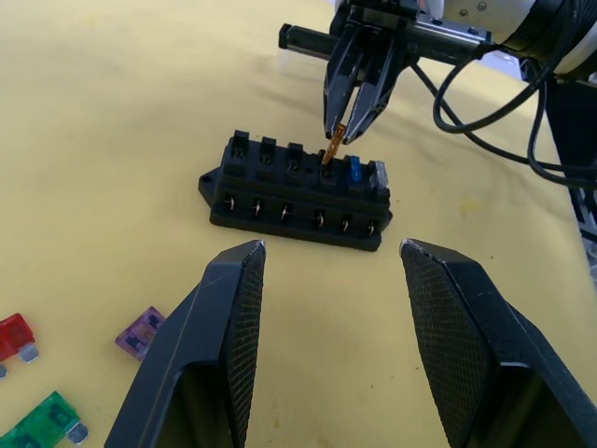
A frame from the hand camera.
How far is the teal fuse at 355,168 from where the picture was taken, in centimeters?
I'd estimate 20.1 centimeters.
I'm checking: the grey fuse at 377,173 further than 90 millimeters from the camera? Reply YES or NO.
YES
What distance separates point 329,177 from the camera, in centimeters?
I'd say 19.4 centimeters.
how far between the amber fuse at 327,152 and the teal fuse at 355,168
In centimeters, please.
Best guess: 2.0 centimeters.
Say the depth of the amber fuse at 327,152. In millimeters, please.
About 191 millimeters from the camera.
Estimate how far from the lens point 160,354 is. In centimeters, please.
The camera is 6.1 centimeters from point 160,354.
